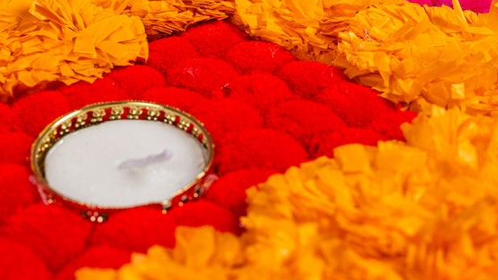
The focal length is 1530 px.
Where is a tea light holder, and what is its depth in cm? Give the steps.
Location: (122, 158)
Edges: (31, 164), (212, 151)
Size in pixels = √((212 − 31)² + (164 − 151)²) = 181 px
Real size ≈ 4.4 cm
Distance from the camera = focal length × real size / size in pixels = 1530 × 4.4 / 181 = 37.2 cm
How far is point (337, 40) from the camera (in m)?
0.428
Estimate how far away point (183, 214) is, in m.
0.353
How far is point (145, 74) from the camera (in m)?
0.415
